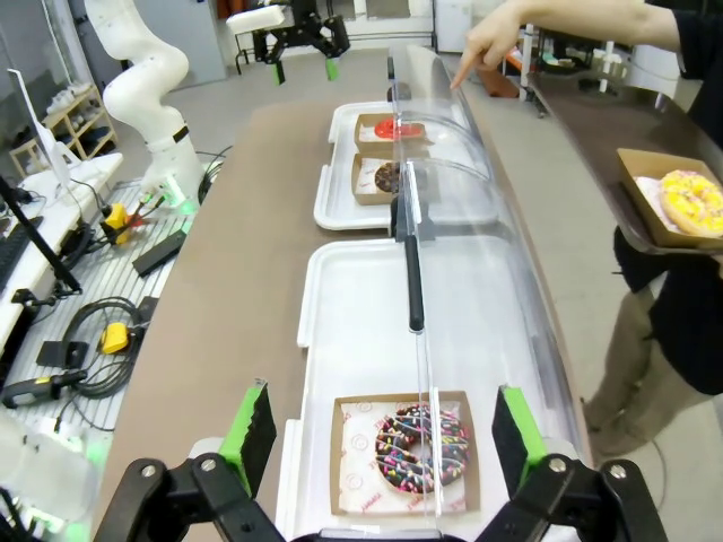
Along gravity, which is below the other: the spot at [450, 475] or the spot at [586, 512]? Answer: spot at [450, 475]
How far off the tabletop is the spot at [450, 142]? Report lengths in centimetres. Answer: 15.3
